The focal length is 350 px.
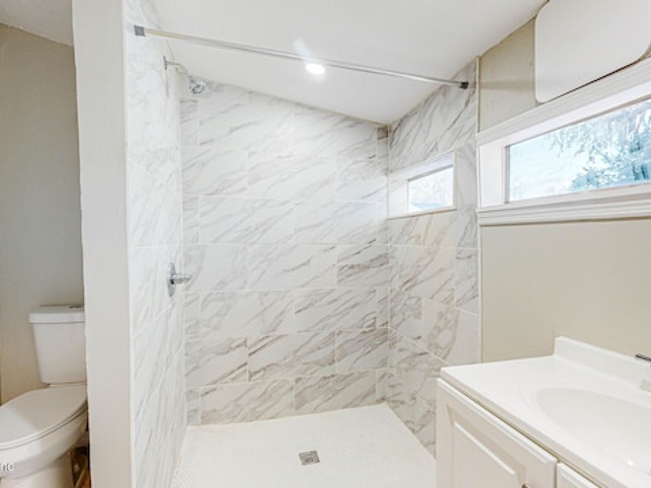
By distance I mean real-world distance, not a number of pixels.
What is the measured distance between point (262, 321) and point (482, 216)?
1.64 m

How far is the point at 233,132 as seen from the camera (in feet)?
8.09

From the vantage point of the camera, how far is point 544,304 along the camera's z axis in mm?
1398

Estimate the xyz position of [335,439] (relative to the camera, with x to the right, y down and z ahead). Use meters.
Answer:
(0.07, 1.31, 2.34)

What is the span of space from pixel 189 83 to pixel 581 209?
234 centimetres

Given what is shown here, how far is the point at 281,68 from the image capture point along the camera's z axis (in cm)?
211

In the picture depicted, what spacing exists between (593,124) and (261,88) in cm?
195

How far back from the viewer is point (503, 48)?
1.58 m

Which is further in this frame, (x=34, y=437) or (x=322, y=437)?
(x=322, y=437)

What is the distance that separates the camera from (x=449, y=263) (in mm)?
1999

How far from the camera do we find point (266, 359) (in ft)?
8.38

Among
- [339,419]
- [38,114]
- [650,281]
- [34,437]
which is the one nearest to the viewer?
[650,281]

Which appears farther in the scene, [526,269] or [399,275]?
[399,275]

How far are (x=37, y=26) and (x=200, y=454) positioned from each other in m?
2.67

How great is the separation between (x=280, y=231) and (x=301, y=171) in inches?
18.6

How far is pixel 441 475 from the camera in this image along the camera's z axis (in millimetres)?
1178

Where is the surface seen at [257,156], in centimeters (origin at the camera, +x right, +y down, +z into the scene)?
(-50, -63, 251)

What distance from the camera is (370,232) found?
2.75 metres

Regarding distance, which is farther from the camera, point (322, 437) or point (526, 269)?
point (322, 437)

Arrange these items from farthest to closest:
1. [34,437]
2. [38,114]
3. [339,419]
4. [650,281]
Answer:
1. [339,419]
2. [38,114]
3. [34,437]
4. [650,281]

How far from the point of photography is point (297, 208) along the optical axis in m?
2.58

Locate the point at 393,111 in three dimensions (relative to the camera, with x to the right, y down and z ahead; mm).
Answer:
(487, -946, 2500)

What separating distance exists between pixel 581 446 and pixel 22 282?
2.62m
